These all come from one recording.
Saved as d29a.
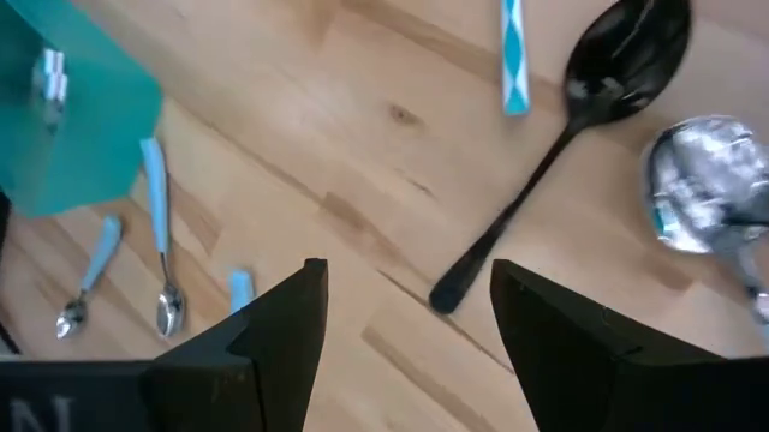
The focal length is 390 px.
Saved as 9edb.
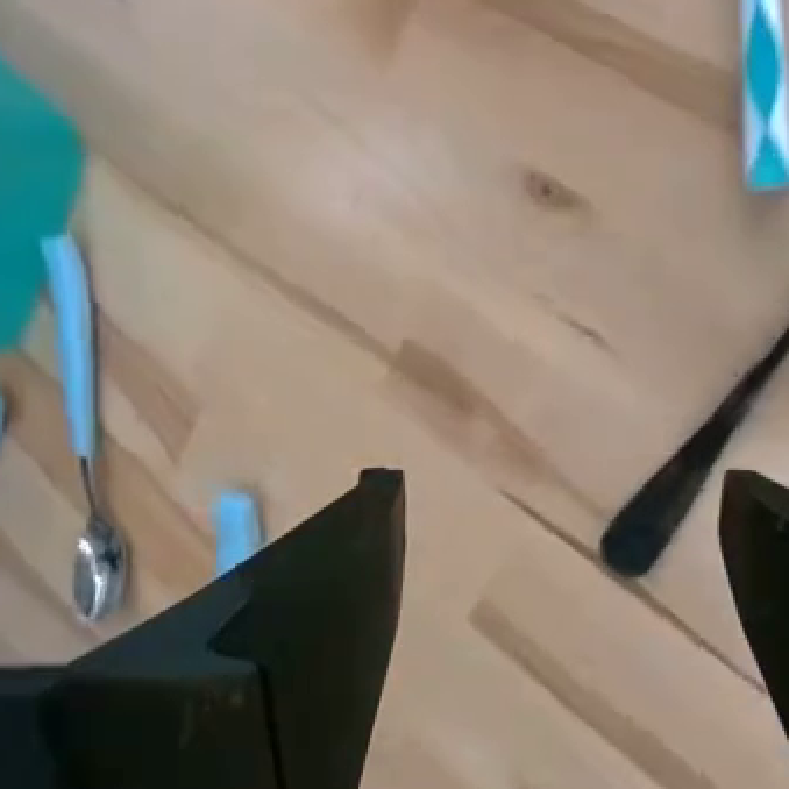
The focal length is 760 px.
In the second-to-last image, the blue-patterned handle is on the left.
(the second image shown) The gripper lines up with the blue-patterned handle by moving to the left.
